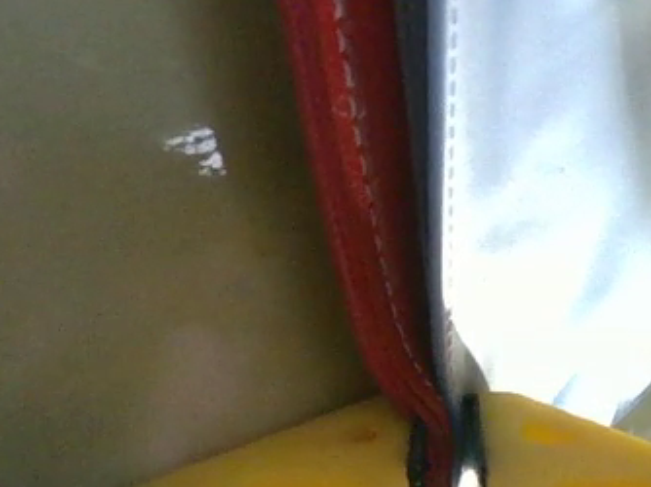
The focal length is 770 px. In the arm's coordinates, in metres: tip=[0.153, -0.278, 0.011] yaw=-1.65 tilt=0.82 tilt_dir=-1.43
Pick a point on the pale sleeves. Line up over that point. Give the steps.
Pale sleeves: at (597, 67)
Where the gripper would land: (449, 382)
Error right in the picture: about 0.011 m
Error up in the picture: about 0.040 m
Picture right, in the arm's axes = (cos(yaw), sin(yaw)) = (cos(-1.65), sin(-1.65)) = (-0.079, -0.997)
Picture up, in the arm's axes = (-sin(yaw), cos(yaw)) = (0.997, -0.079)
Move = error right * picture right + error up * picture up = 0.011 * (-0.079, -0.997) + 0.040 * (0.997, -0.079) = (0.039, -0.014) m
Goal = tip + move = (0.153, -0.278) + (0.039, -0.014) = (0.192, -0.292) m
Length of the move = sqrt(0.039^2 + (-0.014)^2) = 0.041 m
Lined up already (within 0.02 m)? 0.041 >= 0.02, so no
